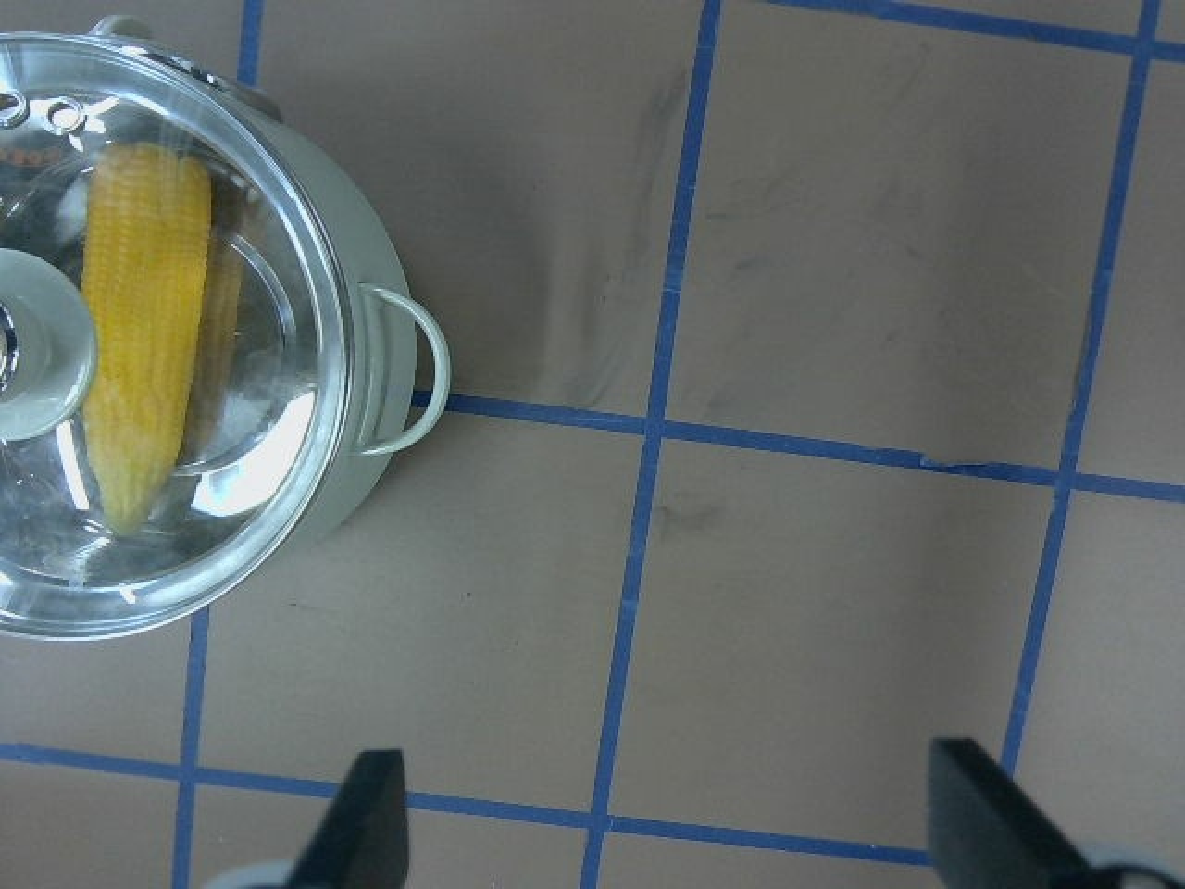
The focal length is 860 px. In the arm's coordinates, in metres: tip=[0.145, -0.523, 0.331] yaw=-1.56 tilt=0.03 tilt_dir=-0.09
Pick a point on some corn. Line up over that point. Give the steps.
Corn: at (150, 193)
Going straight down, the gripper lands at: (618, 510)
Gap right in the picture: about -0.203 m
Gap up in the picture: about 0.158 m
Picture right, in the arm's axes = (cos(yaw), sin(yaw)) = (cos(-1.56), sin(-1.56)) = (0.011, -1.000)
Picture up, in the arm's axes = (-sin(yaw), cos(yaw)) = (1.000, 0.011)
Move = gap right * picture right + gap up * picture up = -0.203 * (0.011, -1.000) + 0.158 * (1.000, 0.011) = (0.156, 0.205) m
Goal = tip + move = (0.145, -0.523) + (0.156, 0.205) = (0.301, -0.318) m
Length of the move = sqrt(0.156^2 + 0.205^2) = 0.258 m
Lined up already (within 0.02 m)? 0.258 >= 0.02, so no
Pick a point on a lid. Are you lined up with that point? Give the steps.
Lid: at (174, 332)
Going straight down, the gripper lands at: (618, 510)
Gap right in the picture: about -0.197 m
Gap up in the picture: about 0.098 m
Picture right, in the arm's axes = (cos(yaw), sin(yaw)) = (cos(-1.56), sin(-1.56)) = (0.011, -1.000)
Picture up, in the arm's axes = (-sin(yaw), cos(yaw)) = (1.000, 0.011)
Move = gap right * picture right + gap up * picture up = -0.197 * (0.011, -1.000) + 0.098 * (1.000, 0.011) = (0.096, 0.198) m
Goal = tip + move = (0.145, -0.523) + (0.096, 0.198) = (0.241, -0.325) m
Length of the move = sqrt(0.096^2 + 0.198^2) = 0.220 m
Lined up (within 0.02 m)? 0.220 >= 0.02, so no
